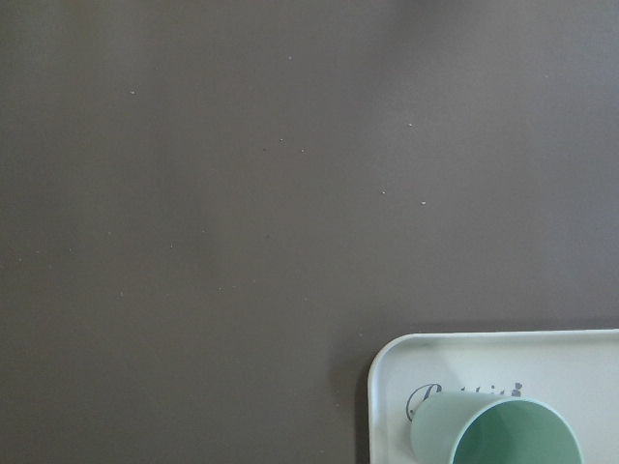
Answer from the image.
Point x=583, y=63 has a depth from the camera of 37.8 centimeters.
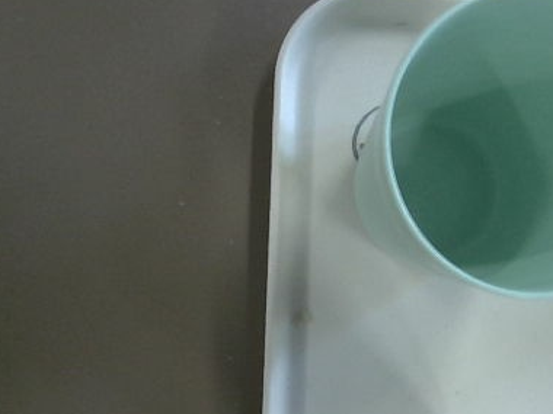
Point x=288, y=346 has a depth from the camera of 23.0 centimeters.
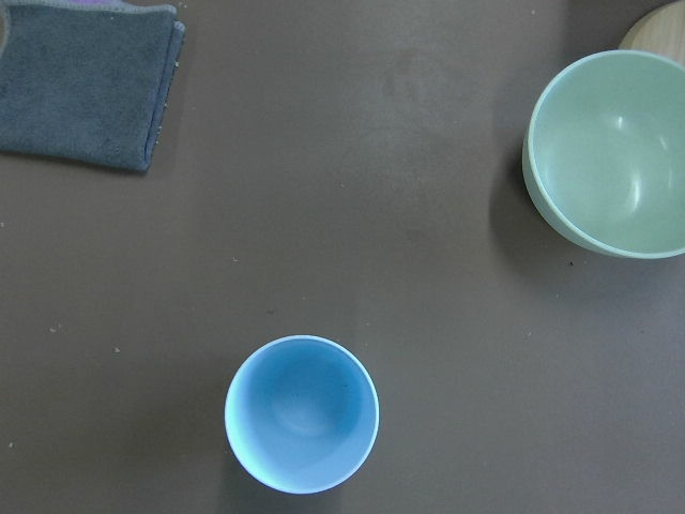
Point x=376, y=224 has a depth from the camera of 35.0 centimeters.
